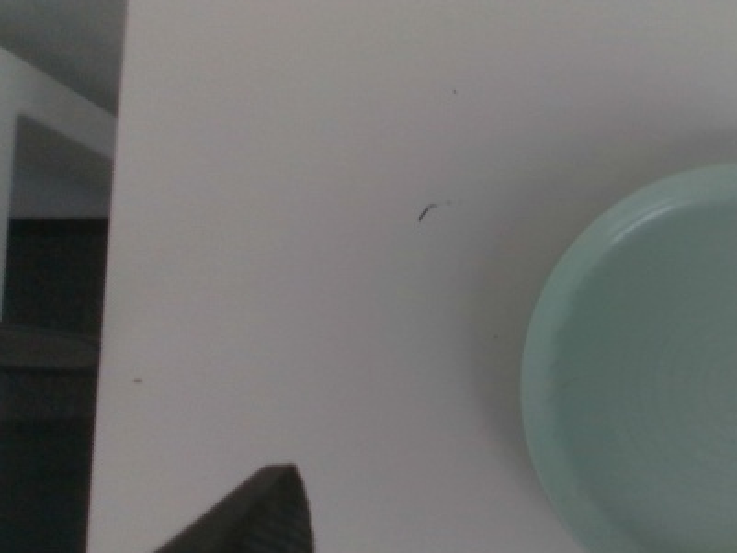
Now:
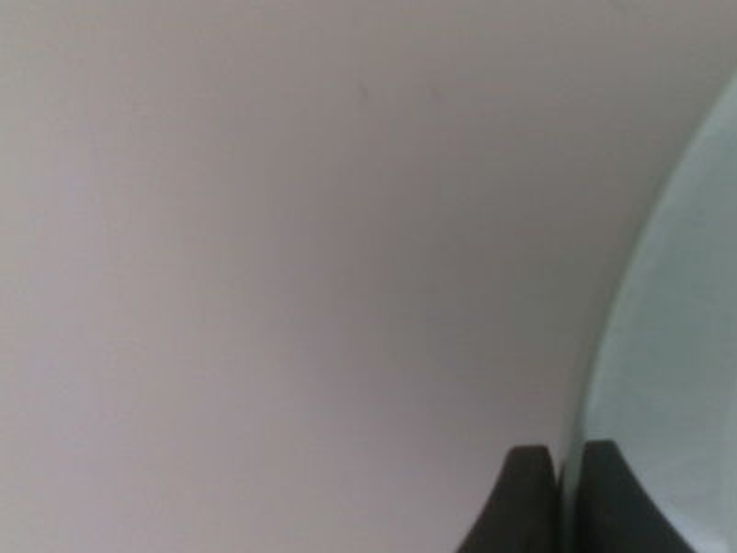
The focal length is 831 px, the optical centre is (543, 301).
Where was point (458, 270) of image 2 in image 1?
[543, 432]
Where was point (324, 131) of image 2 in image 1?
[483, 366]
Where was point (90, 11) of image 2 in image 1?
[383, 314]
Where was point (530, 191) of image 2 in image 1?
[578, 393]
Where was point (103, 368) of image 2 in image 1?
[366, 481]
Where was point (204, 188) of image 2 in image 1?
[426, 392]
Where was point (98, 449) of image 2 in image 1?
[358, 525]
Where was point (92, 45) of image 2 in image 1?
[382, 328]
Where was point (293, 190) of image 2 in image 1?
[466, 393]
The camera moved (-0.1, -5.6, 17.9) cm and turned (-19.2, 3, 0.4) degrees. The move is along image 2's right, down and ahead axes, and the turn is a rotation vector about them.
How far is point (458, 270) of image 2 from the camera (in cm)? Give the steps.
Match in image 1: (543, 432)
Lens distortion: small
Without the rotation = (543, 432) rotated by (19.2, -3, -0.4) degrees = (499, 151)
Disparity in y = 151 - 270 = -119 px
Pixels from centre = 151 - 301 = -150 px
Depth = (focal length * move down - pixels from centre * move ahead) / disparity = (831 * (-5.6) - (-150) * 17.9) / (-119) = (-4653.6 - (-2685)) / (-119) = -1968.6 / (-119) = 16.5 cm
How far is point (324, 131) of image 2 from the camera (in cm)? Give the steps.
Match in image 1: (483, 366)
Lens distortion: small
Without the rotation = (483, 366) rotated by (19.2, -3, -0.4) degrees = (436, 83)
Disparity in x = 436 - 324 = 112 px
Pixels from centre = 436 - 543 = -107 px
Depth = (focal length * move right - pixels from centre * move ahead) / disparity = (831 * (-0.1) - (-107) * 17.9) / 112 = (-83.1 - (-1915.3)) / 112 = 1832.2 / 112 = 16.4 cm
